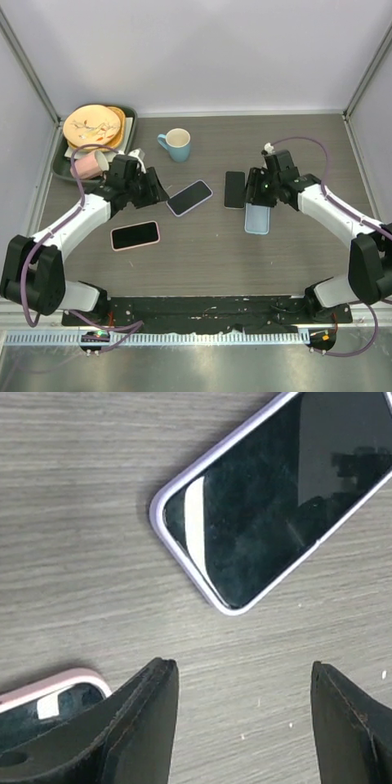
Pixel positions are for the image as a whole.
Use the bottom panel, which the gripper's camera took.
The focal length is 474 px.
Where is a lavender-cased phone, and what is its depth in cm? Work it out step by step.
Position in the image: (283, 476)
Opposite edges: (245, 421), (334, 531)
Apparent size = √((334 − 245)² + (531 − 421)²) = 141 px
Actual size ≈ 7.7 cm
Distance from the camera = focal length × actual size / apparent size = 474 × 7.7 / 141 = 25.9 cm
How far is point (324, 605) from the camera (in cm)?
28.9
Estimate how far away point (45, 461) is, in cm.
19.5
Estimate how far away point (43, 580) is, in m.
0.20
